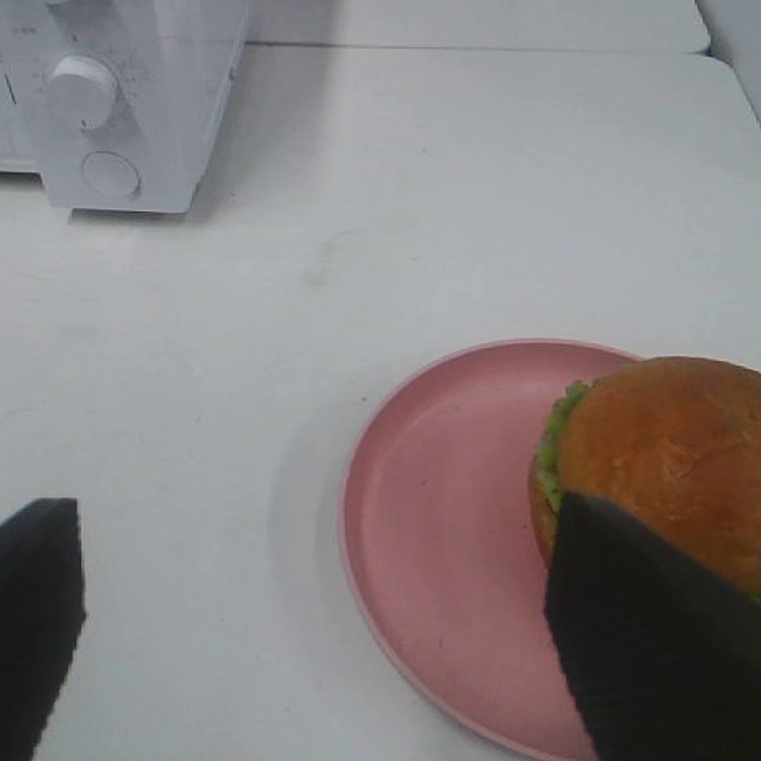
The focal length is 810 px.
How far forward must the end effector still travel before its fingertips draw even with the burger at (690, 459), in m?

0.155 metres

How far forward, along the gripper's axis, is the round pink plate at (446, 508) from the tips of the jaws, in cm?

23.6 centimetres

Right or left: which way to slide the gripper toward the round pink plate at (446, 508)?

Right

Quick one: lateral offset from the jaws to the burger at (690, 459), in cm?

13.7 centimetres to the right

